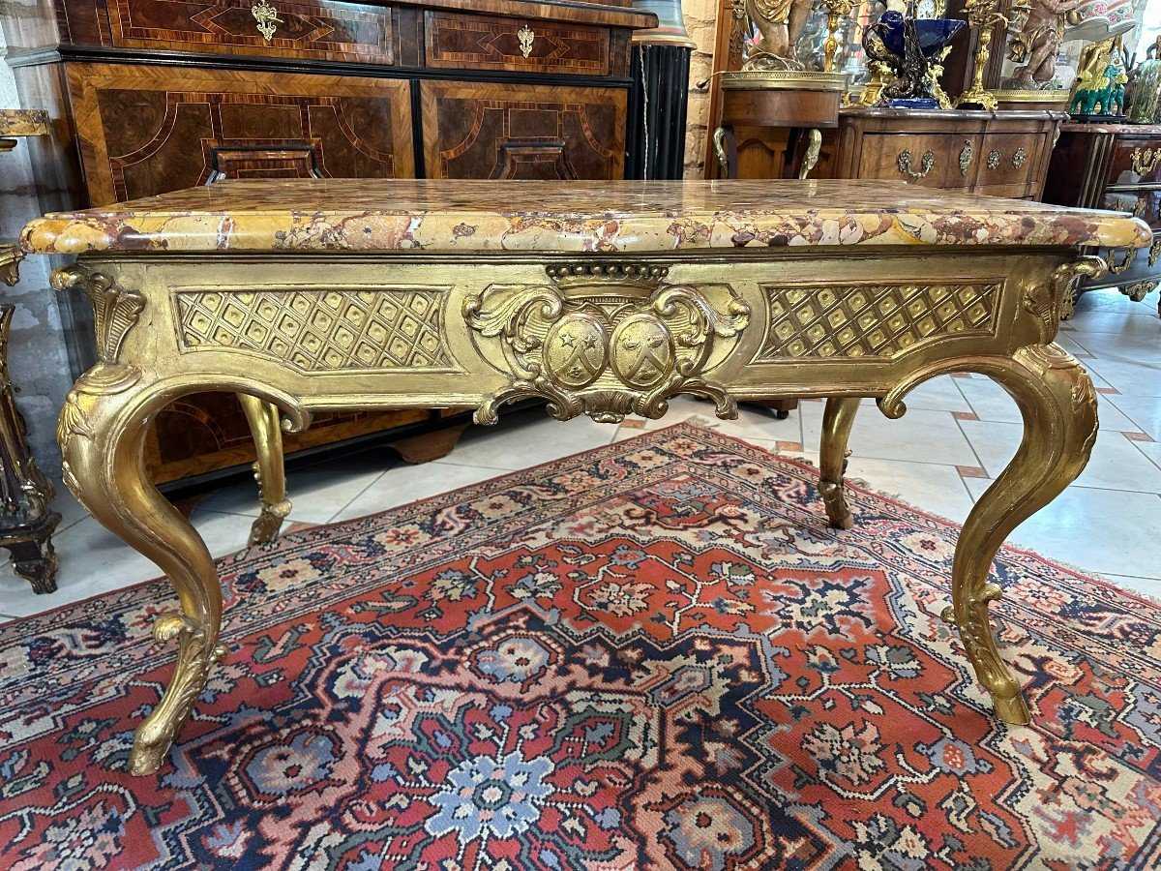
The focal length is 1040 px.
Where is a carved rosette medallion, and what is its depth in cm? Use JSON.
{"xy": [603, 341], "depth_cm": 140.4}
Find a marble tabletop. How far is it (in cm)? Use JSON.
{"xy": [574, 220], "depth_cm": 131.3}
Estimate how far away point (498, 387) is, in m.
1.433
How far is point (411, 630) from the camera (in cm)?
195.2
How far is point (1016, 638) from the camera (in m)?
1.954
